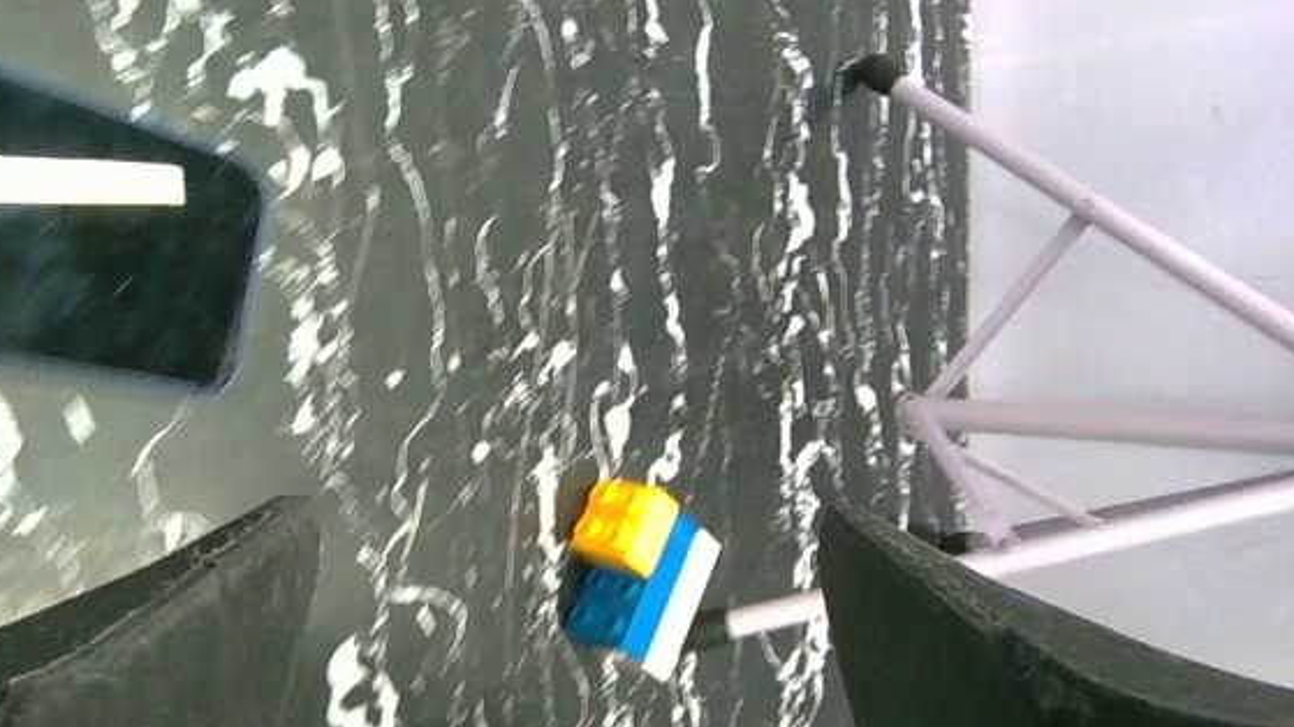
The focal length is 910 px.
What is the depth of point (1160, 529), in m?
0.395
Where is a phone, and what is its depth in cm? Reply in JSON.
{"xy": [31, 223], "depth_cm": 22.4}
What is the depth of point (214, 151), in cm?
25.5
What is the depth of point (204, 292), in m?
0.256
